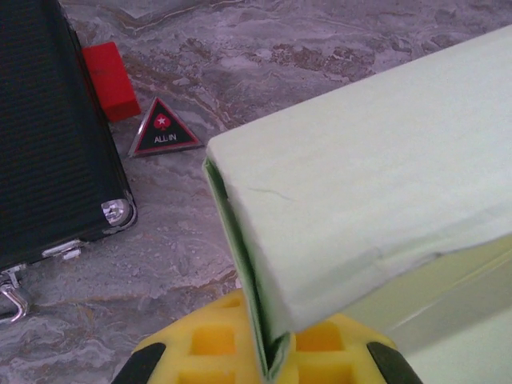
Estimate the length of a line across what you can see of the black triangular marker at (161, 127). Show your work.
Real size: about 5.5 cm
Opposite edges: (157, 97), (165, 152)
Apparent size = sqrt((165 - 157)^2 + (152 - 97)^2) = 56 px
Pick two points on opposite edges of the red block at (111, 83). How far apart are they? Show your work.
Real size: about 6.7 cm
Opposite edges: (97, 45), (125, 118)
Apparent size = sqrt((125 - 97)^2 + (118 - 45)^2) = 78 px
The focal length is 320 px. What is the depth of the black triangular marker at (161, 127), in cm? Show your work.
Depth = focal length * real size / apparent size = 320 * 5.5 / 56 = 31.4 cm
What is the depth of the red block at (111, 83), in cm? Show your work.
Depth = focal length * real size / apparent size = 320 * 6.7 / 78 = 27.5 cm
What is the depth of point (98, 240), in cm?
27.2
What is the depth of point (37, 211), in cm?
20.9
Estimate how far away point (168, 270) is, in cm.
27.7
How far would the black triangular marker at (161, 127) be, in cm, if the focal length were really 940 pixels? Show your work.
Depth = focal length * real size / apparent size = 940 * 5.5 / 56 = 92.3 cm
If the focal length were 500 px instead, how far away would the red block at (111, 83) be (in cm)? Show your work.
Depth = focal length * real size / apparent size = 500 * 6.7 / 78 = 42.9 cm
